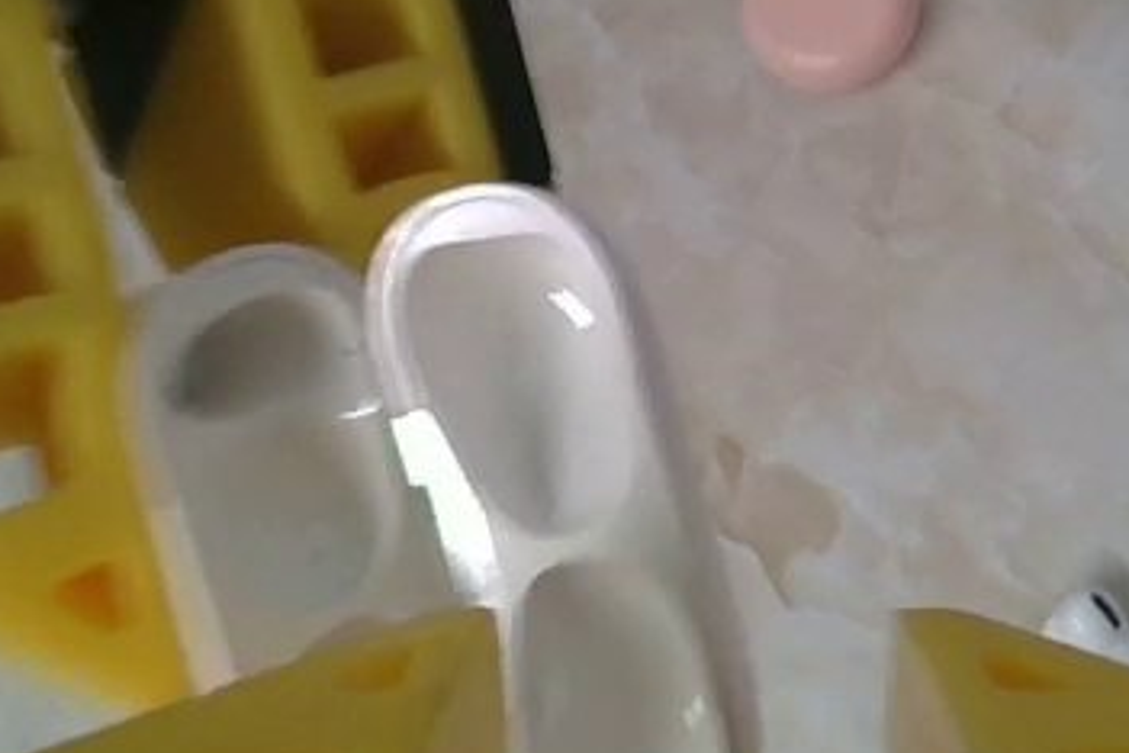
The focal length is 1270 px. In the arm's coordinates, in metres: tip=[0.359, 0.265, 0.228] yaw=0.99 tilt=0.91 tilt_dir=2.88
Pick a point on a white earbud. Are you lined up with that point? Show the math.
White earbud: at (1111, 619)
Where the gripper would land if it went straight down: (729, 674)
Gap right in the picture ≈ 0.013 m
Gap up in the picture ≈ 0.016 m
Picture right, in the arm's axes = (cos(yaw), sin(yaw)) = (cos(0.99), sin(0.99)) = (0.549, 0.836)
Picture up, in the arm's axes = (-sin(yaw), cos(yaw)) = (-0.836, 0.549)
Move = gap right * picture right + gap up * picture up = 0.013 * (0.549, 0.836) + 0.016 * (-0.836, 0.549) = (-0.006, 0.020) m
Goal = tip + move = (0.359, 0.265) + (-0.006, 0.020) = (0.353, 0.285) m
Distance to move = sqrt((-0.006)^2 + 0.020^2) = 0.021 m
Lined up (within 0.02 m)? 0.021 >= 0.02, so no
